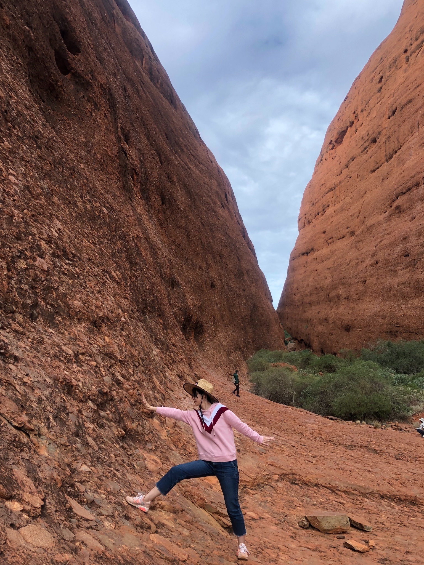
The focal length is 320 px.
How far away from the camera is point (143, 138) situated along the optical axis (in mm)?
14000

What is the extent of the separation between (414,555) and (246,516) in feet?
5.52

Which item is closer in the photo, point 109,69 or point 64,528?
point 64,528

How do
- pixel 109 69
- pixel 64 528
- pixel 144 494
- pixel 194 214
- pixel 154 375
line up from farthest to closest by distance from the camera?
pixel 194 214, pixel 109 69, pixel 154 375, pixel 144 494, pixel 64 528

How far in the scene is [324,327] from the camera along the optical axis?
85.0 feet

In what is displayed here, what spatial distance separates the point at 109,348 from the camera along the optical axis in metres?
4.86

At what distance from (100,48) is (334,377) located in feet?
48.2

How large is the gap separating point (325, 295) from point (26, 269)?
25.7 meters

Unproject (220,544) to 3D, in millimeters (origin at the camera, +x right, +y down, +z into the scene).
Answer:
(78, 2262, 2807)

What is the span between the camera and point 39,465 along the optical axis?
2.25 meters

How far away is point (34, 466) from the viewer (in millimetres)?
2191

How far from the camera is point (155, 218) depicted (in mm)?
13477

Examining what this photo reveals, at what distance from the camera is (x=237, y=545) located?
2916mm

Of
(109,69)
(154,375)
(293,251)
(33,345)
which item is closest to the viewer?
(33,345)

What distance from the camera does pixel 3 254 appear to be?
3984 mm

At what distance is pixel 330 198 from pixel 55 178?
29.5 m

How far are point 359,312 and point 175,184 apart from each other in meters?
14.4

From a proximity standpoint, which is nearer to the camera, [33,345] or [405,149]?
[33,345]

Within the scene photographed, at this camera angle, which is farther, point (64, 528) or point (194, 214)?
point (194, 214)

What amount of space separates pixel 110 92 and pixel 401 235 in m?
17.1

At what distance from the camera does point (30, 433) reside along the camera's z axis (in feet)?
7.99

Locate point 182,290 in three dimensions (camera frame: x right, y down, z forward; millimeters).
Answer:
(-1203, 333, 13297)

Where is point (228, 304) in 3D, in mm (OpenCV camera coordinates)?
(1051, 1416, 20438)
